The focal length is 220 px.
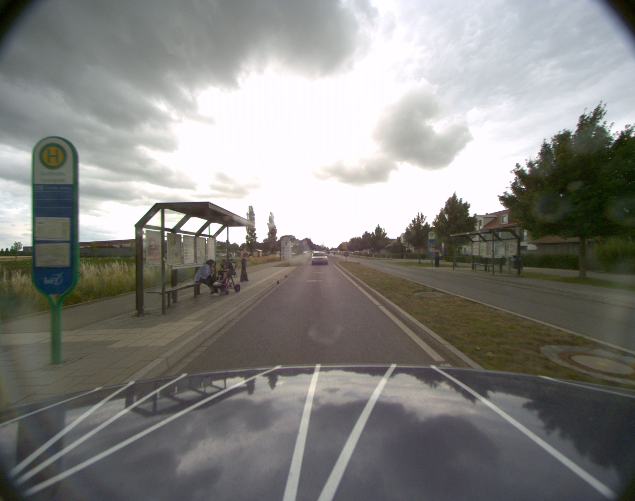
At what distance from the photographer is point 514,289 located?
9130 mm

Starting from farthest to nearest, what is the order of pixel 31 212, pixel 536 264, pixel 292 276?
1. pixel 536 264
2. pixel 292 276
3. pixel 31 212

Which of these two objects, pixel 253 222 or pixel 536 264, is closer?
pixel 536 264

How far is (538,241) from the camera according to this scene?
2004cm

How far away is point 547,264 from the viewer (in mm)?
17576

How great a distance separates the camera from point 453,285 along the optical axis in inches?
395

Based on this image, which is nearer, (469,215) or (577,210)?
(577,210)

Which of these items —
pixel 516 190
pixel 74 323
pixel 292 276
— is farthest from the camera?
pixel 292 276

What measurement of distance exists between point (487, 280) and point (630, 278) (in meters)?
7.66

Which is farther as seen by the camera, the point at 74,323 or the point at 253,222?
the point at 253,222

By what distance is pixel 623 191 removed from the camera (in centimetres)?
780

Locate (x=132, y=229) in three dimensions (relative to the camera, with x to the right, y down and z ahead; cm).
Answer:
(-414, -52, 497)

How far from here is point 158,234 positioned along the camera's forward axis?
5.02 meters

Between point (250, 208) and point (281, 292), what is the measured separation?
71.8 meters

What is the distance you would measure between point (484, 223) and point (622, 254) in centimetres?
3848

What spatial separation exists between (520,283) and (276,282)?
10964mm

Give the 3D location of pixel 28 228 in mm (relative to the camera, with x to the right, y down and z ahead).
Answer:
(-3578, -305, 2753)

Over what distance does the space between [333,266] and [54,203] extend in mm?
20445

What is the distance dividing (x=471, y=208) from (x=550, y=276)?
844 cm

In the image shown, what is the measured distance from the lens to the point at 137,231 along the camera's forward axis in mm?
4998

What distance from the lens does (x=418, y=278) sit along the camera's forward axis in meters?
12.6

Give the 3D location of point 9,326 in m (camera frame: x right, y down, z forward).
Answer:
(-7.09, 1.69, 5.12)

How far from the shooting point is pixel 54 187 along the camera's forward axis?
278 centimetres
